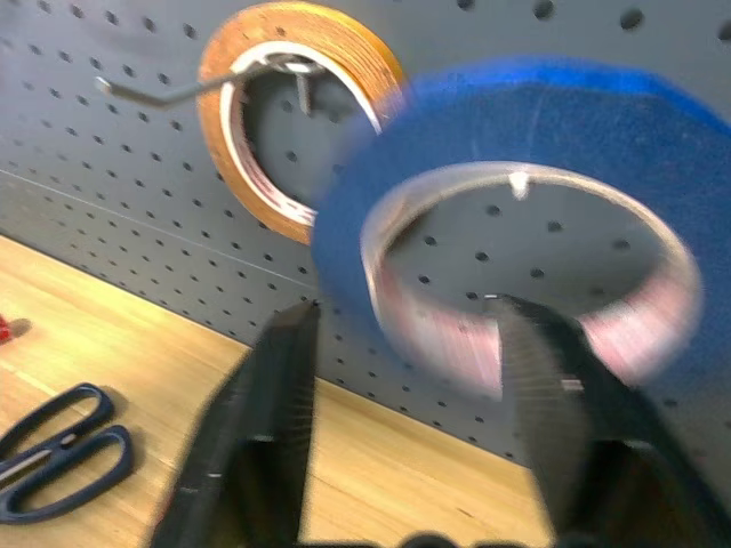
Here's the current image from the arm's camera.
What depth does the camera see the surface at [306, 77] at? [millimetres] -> 177
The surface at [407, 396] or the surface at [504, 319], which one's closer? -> surface at [504, 319]
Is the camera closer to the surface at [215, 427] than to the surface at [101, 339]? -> yes
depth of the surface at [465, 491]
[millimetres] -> 272
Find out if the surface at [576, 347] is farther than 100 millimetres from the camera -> no
